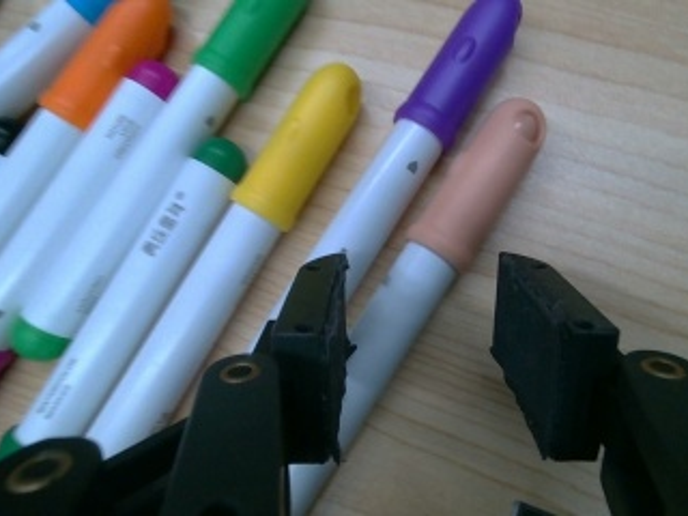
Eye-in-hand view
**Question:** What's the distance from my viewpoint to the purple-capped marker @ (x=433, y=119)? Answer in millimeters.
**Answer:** 119

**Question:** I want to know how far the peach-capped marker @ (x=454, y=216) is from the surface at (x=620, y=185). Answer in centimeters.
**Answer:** 4.8

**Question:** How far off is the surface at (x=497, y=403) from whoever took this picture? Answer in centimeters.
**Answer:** 11.5

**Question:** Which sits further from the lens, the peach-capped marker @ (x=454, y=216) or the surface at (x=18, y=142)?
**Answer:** surface at (x=18, y=142)

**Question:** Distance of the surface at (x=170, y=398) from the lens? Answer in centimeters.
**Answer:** 12.0

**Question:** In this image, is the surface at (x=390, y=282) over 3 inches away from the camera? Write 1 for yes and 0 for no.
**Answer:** 1

